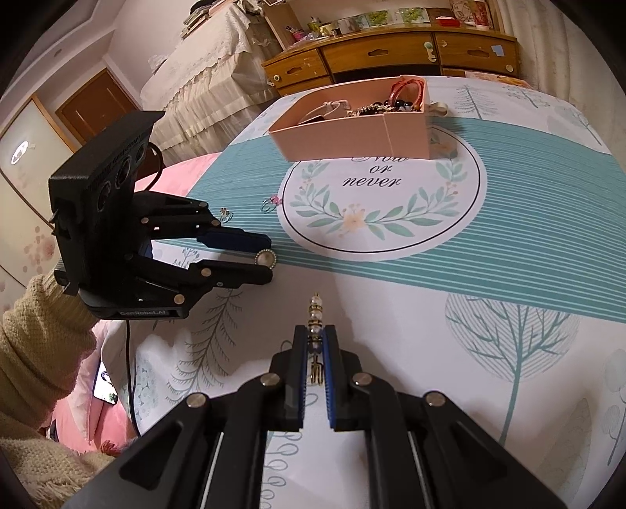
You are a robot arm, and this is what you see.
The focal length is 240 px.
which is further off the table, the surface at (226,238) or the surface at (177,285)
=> surface at (177,285)
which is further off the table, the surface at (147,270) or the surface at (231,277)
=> surface at (147,270)
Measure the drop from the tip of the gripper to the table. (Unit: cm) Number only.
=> 1.7
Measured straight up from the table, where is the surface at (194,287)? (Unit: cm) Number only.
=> 4.8
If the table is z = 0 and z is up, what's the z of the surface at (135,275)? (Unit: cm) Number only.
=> 7.9
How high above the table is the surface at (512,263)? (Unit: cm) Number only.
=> 0.0
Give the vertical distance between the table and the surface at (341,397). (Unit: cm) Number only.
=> 5.5
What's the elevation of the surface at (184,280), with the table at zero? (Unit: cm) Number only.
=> 5.6
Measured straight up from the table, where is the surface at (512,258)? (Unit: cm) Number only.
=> 0.0
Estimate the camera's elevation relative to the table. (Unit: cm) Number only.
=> 13.7
